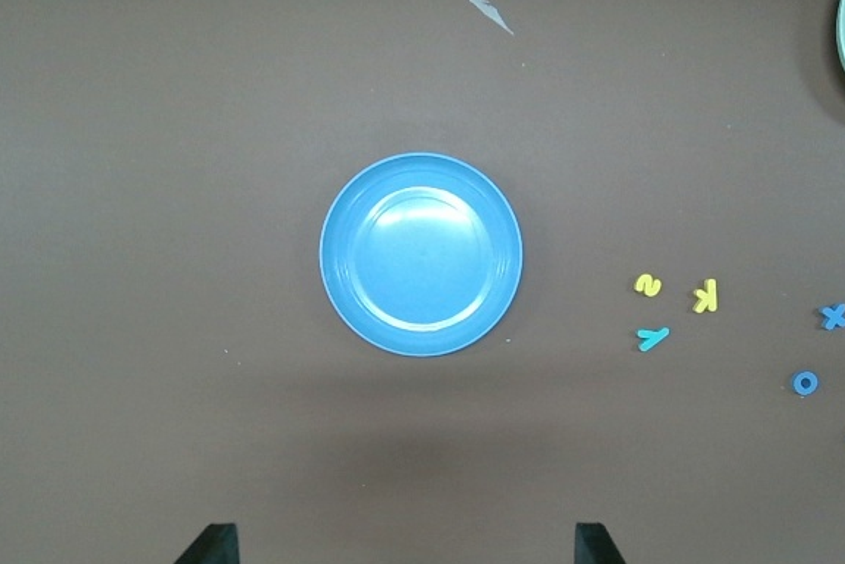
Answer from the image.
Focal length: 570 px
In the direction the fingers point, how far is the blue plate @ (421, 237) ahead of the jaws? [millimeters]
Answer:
The approach depth from the fingertips to the blue plate @ (421, 237) is about 411 millimeters.
